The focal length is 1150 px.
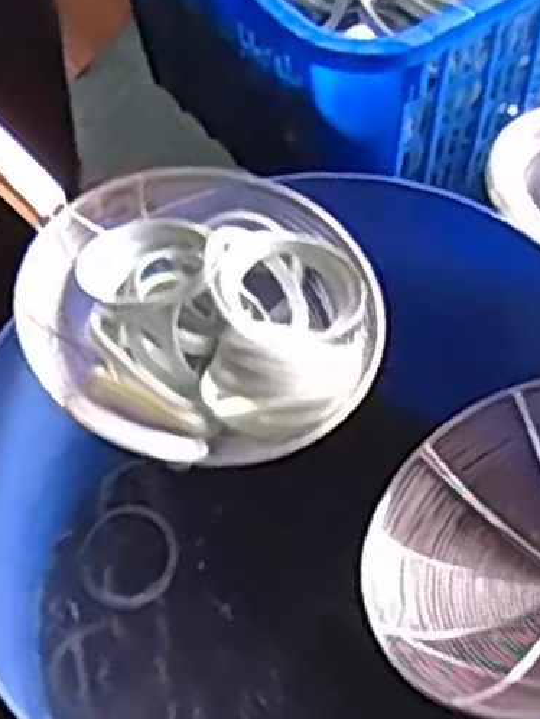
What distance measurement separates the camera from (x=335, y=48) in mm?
1033

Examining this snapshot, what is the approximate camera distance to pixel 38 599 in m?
1.24

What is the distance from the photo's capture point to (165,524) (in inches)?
51.74

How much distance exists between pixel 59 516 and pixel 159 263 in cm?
39.2

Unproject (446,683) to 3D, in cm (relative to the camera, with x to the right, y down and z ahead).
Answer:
(12.5, 22.9, 81.7)

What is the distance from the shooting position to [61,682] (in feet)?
3.97

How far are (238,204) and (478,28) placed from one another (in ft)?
1.01

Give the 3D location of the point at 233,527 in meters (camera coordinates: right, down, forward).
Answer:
(-0.041, 0.190, 1.312)

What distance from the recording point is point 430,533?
92.4 cm

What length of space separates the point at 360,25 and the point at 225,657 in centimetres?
67.1

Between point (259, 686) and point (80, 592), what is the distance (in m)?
0.22

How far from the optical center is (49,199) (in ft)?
3.17

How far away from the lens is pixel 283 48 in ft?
3.61

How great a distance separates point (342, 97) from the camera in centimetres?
111.4

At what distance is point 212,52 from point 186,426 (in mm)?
615

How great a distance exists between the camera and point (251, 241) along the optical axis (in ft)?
3.29

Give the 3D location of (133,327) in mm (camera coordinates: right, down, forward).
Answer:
(-112, -27, 952)

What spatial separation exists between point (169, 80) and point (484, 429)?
2.468 ft
